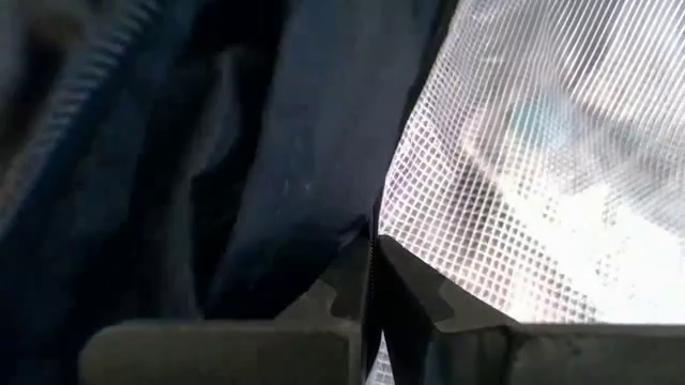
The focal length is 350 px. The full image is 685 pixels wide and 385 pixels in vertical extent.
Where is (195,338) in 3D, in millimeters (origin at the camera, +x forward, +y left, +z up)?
(34, 14, -14)

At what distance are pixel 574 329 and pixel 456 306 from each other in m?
0.03

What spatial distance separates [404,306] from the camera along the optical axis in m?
0.07

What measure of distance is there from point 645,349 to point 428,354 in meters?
0.03

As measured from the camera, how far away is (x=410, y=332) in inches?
2.69

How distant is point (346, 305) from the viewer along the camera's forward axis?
63 millimetres

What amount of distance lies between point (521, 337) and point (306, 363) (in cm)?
2.2

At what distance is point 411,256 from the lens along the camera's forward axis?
0.09m

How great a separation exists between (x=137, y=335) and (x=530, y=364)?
0.130 feet

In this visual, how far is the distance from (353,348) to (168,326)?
1.9cm

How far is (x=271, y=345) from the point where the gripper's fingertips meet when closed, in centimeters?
7.7

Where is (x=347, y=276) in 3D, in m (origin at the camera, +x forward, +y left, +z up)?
(0.075, -0.001, -0.018)

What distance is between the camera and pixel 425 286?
7.1cm

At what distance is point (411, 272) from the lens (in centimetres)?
7.7

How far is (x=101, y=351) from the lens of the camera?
1.34 inches

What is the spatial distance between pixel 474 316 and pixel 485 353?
0.73 inches

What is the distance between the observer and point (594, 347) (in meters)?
0.04

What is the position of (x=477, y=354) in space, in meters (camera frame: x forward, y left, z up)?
(0.043, -0.017, -0.020)

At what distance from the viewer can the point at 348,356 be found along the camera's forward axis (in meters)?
0.04
